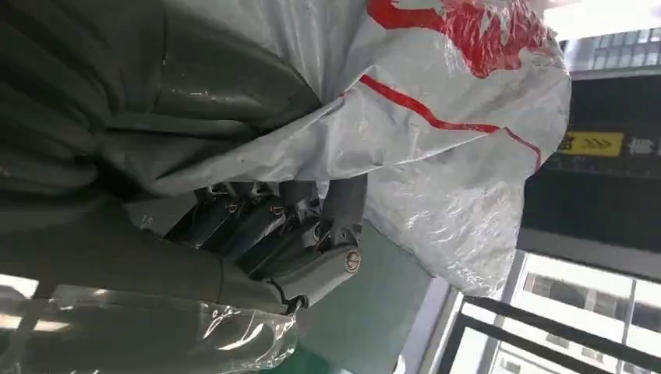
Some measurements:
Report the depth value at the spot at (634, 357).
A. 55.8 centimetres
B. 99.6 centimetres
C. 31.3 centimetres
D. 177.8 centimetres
D.
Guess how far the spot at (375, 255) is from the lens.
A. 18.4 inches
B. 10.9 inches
A.
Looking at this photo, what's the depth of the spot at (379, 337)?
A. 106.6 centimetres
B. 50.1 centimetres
B.
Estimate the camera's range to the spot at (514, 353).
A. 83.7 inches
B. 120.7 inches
A.
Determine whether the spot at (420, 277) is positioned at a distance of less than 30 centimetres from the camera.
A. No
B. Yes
A.
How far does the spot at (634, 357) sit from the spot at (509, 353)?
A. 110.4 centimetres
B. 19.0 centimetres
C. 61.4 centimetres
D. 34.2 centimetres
C.
